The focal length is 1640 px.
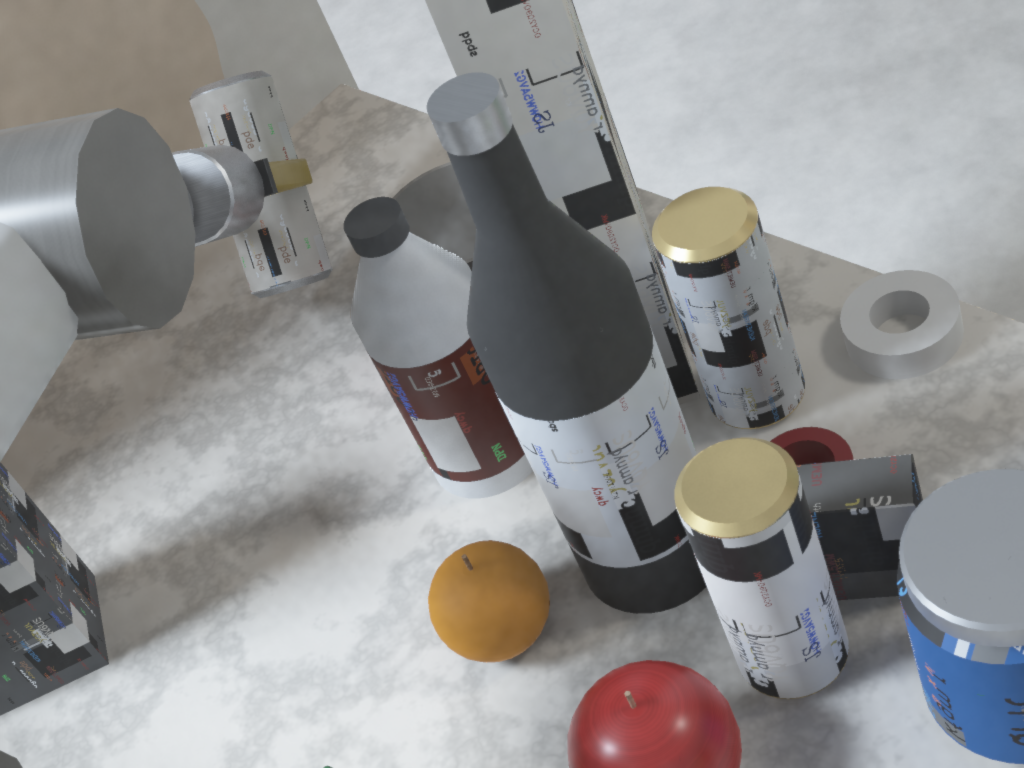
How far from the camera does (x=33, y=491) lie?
103.1 centimetres

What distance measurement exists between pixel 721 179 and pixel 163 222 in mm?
1287

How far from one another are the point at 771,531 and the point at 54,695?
445 mm

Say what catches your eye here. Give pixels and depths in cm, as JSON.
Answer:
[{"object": "bottle", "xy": [571, 362], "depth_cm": 69.2}]

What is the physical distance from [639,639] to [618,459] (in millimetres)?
119

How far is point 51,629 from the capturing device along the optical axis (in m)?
0.881

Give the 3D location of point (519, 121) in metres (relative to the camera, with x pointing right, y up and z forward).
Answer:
(0.003, 0.122, 0.764)

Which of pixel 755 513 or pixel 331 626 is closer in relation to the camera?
pixel 755 513

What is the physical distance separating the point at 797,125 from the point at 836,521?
1.320 metres

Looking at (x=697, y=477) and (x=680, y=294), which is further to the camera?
(x=680, y=294)

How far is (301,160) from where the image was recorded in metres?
1.005

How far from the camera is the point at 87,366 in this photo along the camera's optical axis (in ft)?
3.608

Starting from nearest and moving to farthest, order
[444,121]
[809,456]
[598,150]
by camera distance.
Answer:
[444,121] < [598,150] < [809,456]

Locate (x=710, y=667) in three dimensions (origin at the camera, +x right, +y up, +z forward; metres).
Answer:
(0.095, -0.136, 0.788)

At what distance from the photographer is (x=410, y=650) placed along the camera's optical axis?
2.795ft

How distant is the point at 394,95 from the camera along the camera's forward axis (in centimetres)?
231.2

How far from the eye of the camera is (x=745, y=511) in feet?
2.208

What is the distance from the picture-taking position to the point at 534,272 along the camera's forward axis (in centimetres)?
67.6
